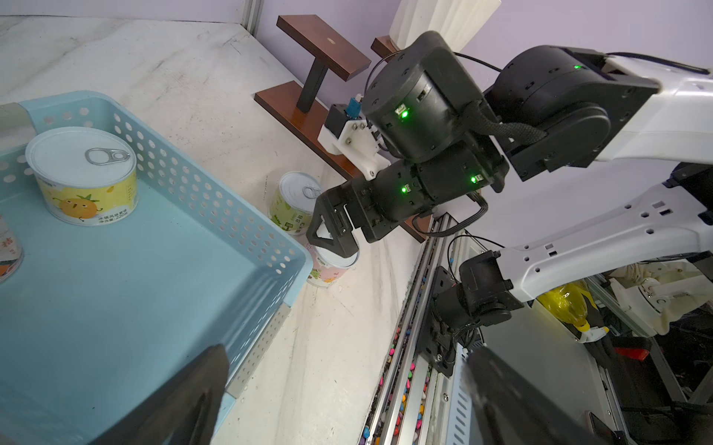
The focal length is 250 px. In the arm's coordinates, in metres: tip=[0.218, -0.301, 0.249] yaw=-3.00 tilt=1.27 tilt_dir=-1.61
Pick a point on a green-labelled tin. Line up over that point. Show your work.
Green-labelled tin: at (295, 203)
Going straight down, the gripper lands at: (234, 426)
Offset right in the picture ~ 0.001 m
Offset up in the picture ~ 0.232 m
Picture right, in the arm's axes = (cos(yaw), sin(yaw)) = (cos(-3.00), sin(-3.00)) = (-0.990, -0.141)
Picture up, in the arm's axes = (-sin(yaw), cos(yaw)) = (0.141, -0.990)
Move = offset right * picture right + offset up * picture up = 0.001 * (-0.990, -0.141) + 0.232 * (0.141, -0.990) = (0.032, -0.230) m
Goal = tip + move = (0.218, -0.301) + (0.032, -0.230) = (0.250, -0.531) m
Distance to move = sqrt(0.032**2 + (-0.230)**2) = 0.232 m
Lined up before moving (within 0.02 m)? 0.232 >= 0.02, so no
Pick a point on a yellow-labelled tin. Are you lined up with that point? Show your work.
Yellow-labelled tin: at (81, 173)
Going straight down, the gripper lands at: (234, 426)
Offset right in the picture ~ -0.203 m
Offset up in the picture ~ 0.163 m
Picture right, in the arm's axes = (cos(yaw), sin(yaw)) = (cos(-3.00), sin(-3.00)) = (-0.990, -0.141)
Picture up, in the arm's axes = (-sin(yaw), cos(yaw)) = (0.141, -0.990)
Move = offset right * picture right + offset up * picture up = -0.203 * (-0.990, -0.141) + 0.163 * (0.141, -0.990) = (0.224, -0.133) m
Goal = tip + move = (0.218, -0.301) + (0.224, -0.133) = (0.442, -0.434) m
Distance to move = sqrt(0.224**2 + (-0.133)**2) = 0.261 m
Lined up (within 0.02 m)? 0.261 >= 0.02, so no
